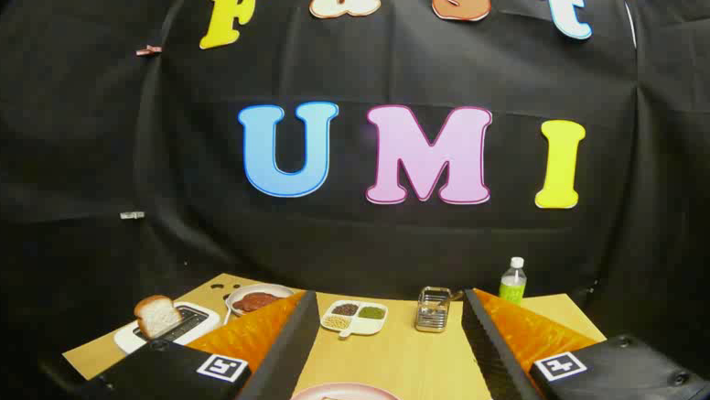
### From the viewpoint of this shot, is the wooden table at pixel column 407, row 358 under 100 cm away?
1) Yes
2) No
1

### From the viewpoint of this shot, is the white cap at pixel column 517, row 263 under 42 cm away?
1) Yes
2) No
2

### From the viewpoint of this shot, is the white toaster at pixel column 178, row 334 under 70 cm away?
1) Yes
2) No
1

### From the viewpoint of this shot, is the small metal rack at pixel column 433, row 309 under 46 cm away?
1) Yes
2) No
2

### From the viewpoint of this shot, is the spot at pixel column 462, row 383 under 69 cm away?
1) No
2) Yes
2

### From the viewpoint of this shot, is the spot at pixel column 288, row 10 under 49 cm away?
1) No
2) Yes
1

